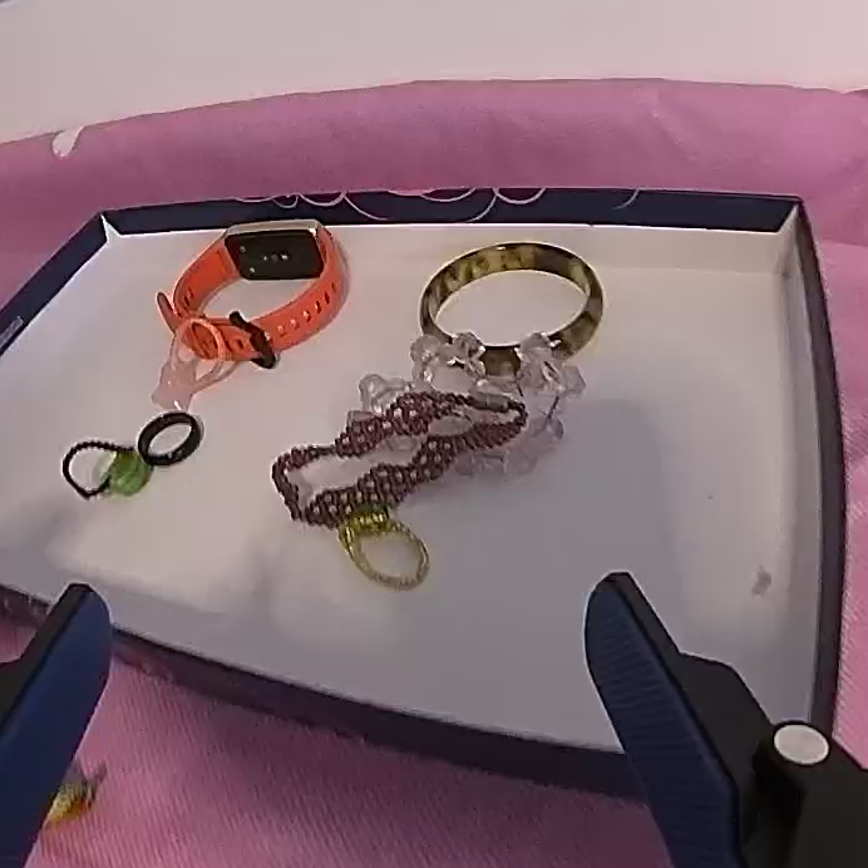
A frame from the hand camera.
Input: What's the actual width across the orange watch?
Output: 6.7 centimetres.
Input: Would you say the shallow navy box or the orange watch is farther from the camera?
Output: The orange watch.
